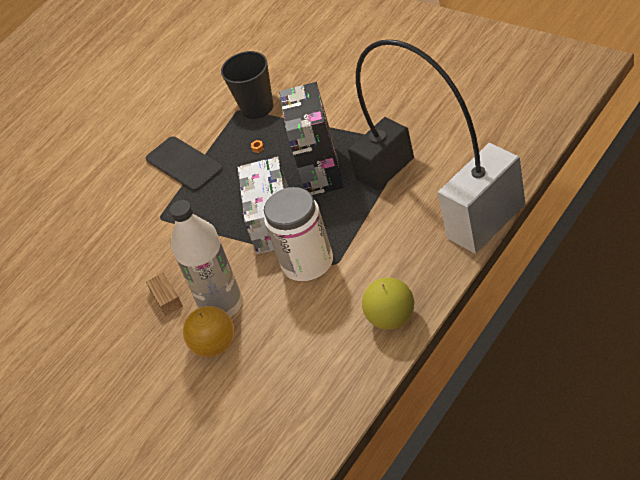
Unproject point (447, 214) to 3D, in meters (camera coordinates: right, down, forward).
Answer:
(0.188, -0.038, 1.801)

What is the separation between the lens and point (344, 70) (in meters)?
2.170

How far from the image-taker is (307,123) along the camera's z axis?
187.0cm

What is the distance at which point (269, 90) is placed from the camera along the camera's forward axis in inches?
82.93

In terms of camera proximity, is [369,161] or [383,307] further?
[369,161]

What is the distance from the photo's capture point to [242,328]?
1.823 meters

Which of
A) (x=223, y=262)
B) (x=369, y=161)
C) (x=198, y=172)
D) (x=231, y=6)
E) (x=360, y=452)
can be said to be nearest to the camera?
(x=360, y=452)

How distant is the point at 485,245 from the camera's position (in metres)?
1.831

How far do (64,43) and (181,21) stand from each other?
9.45 inches

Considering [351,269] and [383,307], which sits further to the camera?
[351,269]

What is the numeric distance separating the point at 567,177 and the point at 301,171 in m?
1.189

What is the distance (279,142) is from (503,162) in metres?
0.449

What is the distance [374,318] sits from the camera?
5.664 ft

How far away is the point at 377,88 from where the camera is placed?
2.119 metres

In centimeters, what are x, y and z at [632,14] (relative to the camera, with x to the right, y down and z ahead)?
(84.2, -60.8, 328.6)

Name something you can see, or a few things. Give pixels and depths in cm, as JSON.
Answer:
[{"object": "phone", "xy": [184, 163], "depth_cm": 208.1}, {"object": "block", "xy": [164, 294], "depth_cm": 186.7}]

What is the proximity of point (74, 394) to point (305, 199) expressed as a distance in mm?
448

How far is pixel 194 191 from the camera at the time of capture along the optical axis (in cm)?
204.1
